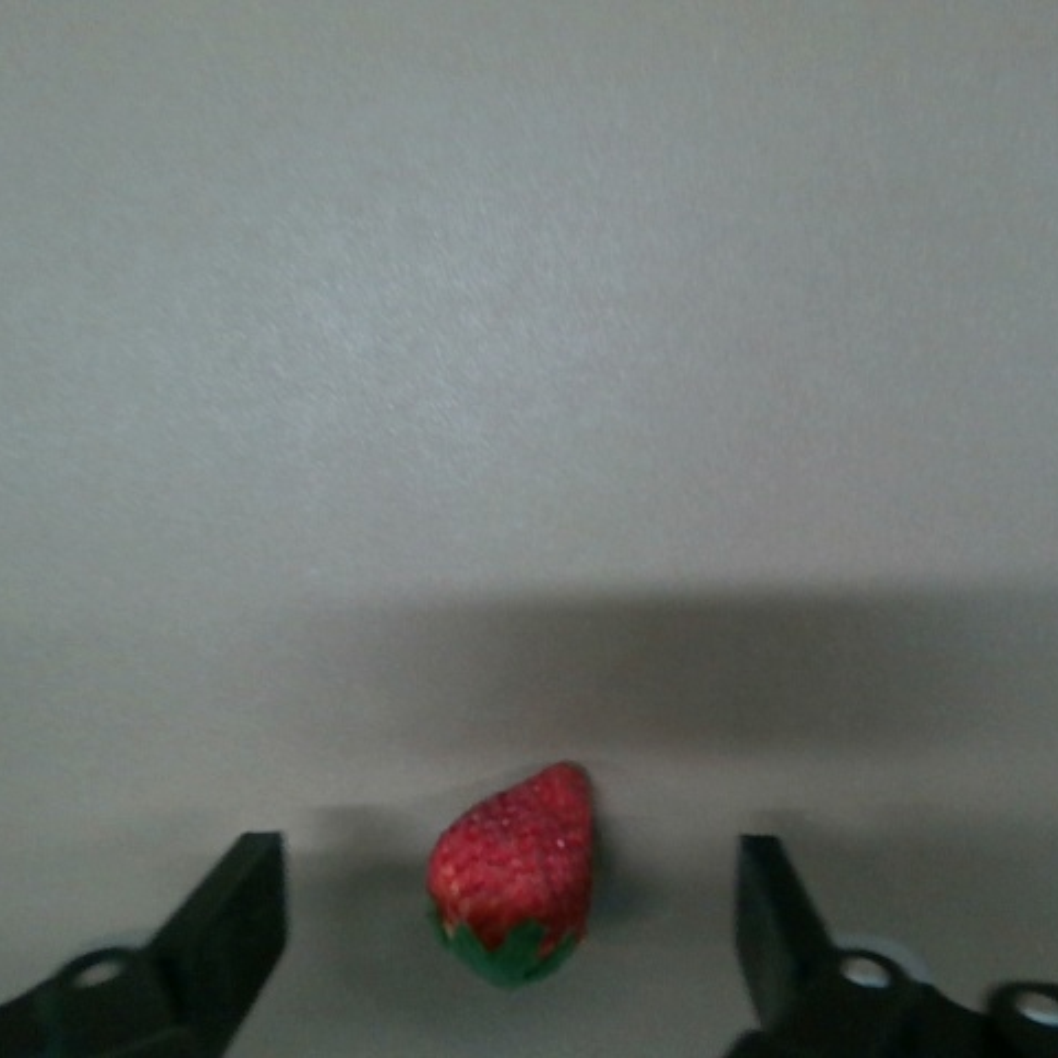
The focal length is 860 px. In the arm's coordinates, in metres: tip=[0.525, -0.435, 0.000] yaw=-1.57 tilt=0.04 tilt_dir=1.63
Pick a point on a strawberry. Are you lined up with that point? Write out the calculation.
Strawberry: at (510, 865)
Going straight down, the gripper lands at: (510, 861)
Error right in the image ≈ 0.002 m
Error up in the image ≈ 0.008 m
Image right, in the arm's axes = (cos(yaw), sin(yaw)) = (cos(-1.57), sin(-1.57)) = (0.001, -1.000)
Image up, in the arm's axes = (-sin(yaw), cos(yaw)) = (1.000, 0.001)
Move = error right × image right + error up × image up = 0.002 × (0.001, -1.000) + 0.008 × (1.000, 0.001) = (0.008, -0.002) m
Goal = tip + move = (0.525, -0.435) + (0.008, -0.002) = (0.533, -0.437) m
Length of the move = √(0.008² + (-0.002)²) = 0.008 m
Lined up (within 0.02 m)? 0.008 < 0.02, so yes
